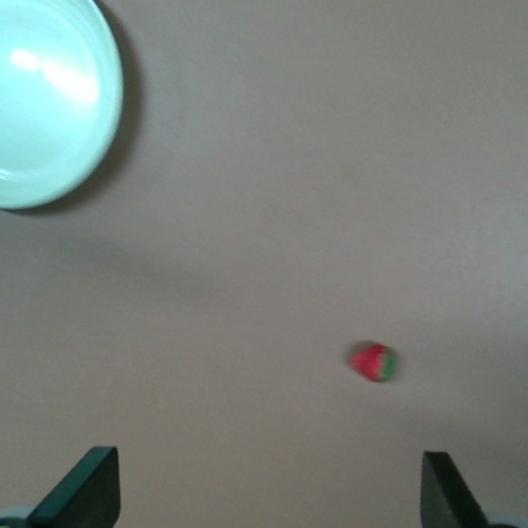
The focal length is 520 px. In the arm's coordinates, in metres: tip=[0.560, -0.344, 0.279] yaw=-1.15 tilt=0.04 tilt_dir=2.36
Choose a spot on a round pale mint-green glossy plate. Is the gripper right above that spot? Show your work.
Round pale mint-green glossy plate: pixel (0, 80)
Spot straight below the gripper: (304, 323)
Gap right in the image ≈ -0.246 m
Gap up in the image ≈ 0.209 m
Image right, in the arm's axes = (cos(yaw), sin(yaw)) = (cos(-1.15), sin(-1.15)) = (0.408, -0.913)
Image up, in the arm's axes = (-sin(yaw), cos(yaw)) = (0.913, 0.408)
Move = gap right · image right + gap up · image up = -0.246 · (0.408, -0.913) + 0.209 · (0.913, 0.408) = (0.090, 0.310) m
Goal = tip + move = (0.560, -0.344) + (0.090, 0.310) = (0.650, -0.034) m
Distance to move = √(0.090² + 0.310²) = 0.323 m
Lined up (within 0.02 m)? 0.323 ≥ 0.02, so no
